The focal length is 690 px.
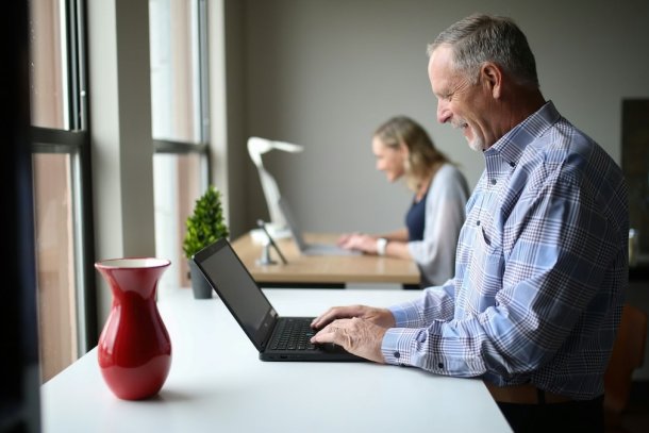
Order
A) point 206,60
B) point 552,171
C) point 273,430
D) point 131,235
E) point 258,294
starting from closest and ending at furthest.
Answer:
point 273,430 → point 552,171 → point 258,294 → point 131,235 → point 206,60

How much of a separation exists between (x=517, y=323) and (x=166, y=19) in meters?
2.42

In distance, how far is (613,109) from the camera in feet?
14.4

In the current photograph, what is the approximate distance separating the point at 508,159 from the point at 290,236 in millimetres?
2396

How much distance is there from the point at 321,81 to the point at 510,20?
314cm

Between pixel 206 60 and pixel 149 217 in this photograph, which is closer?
pixel 149 217

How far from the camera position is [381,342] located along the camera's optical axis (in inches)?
53.9

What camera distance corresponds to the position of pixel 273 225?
3742 millimetres

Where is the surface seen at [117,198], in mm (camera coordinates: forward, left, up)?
(2055, 616, 54)

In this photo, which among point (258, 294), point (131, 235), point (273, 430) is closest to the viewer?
point (273, 430)

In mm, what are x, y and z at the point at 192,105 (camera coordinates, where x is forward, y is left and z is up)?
(3646, 699, 584)

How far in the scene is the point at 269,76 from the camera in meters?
4.54

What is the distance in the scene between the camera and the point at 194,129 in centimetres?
367

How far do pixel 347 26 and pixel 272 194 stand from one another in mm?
1566

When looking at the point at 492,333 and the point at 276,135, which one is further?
the point at 276,135

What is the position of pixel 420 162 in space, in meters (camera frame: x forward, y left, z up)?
(3.19, -0.45, 0.25)

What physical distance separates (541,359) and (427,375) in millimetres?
214

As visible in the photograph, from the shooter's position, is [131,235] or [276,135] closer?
[131,235]

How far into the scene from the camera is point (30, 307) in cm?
44

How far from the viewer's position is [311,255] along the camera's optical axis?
124 inches

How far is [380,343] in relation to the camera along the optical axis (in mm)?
1369

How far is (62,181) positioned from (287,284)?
1204 millimetres

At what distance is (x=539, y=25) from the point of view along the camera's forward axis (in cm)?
441
